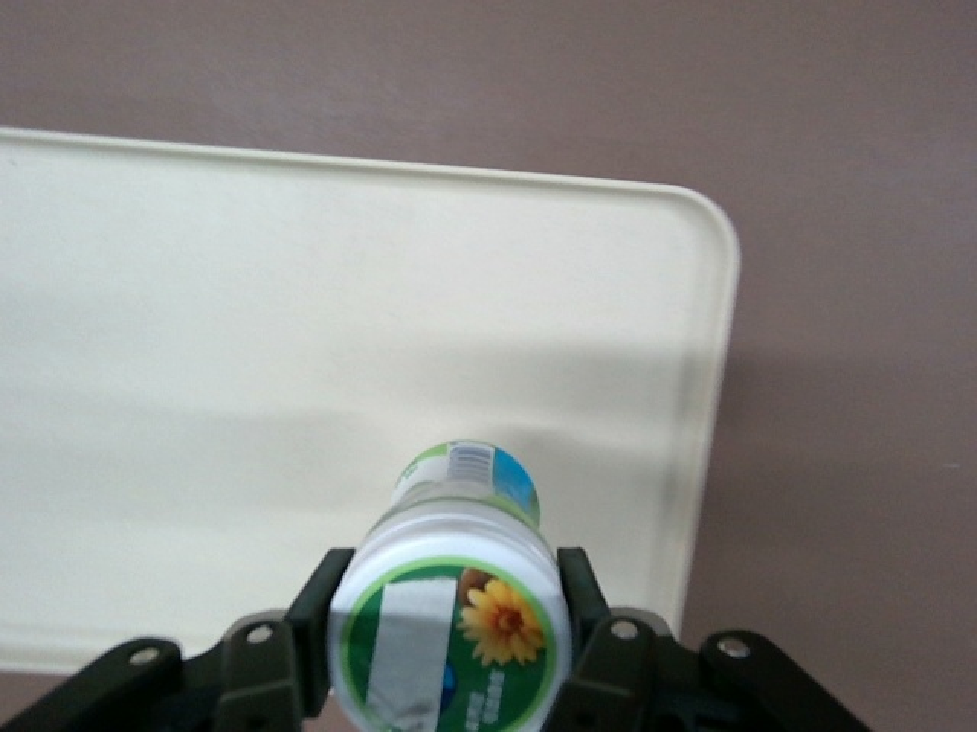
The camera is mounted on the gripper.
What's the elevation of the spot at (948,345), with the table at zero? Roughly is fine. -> ~0 mm
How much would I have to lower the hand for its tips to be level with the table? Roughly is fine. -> ~138 mm
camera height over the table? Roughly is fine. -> ~279 mm
